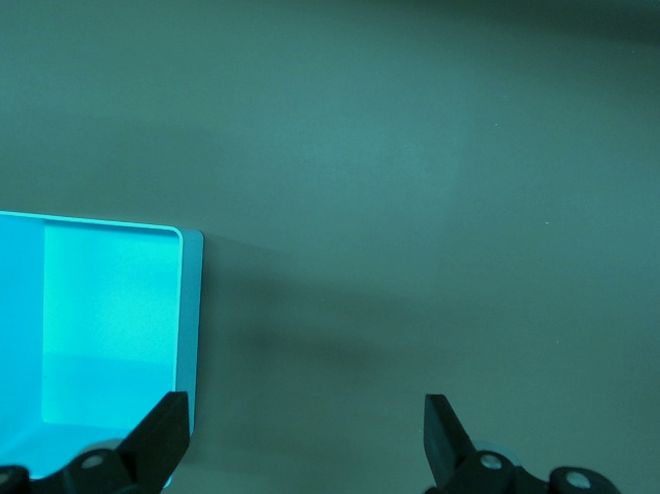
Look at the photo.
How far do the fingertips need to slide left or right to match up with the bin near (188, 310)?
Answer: About 17.4 cm to the left.
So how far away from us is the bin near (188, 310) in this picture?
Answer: Its depth is about 50.6 cm.
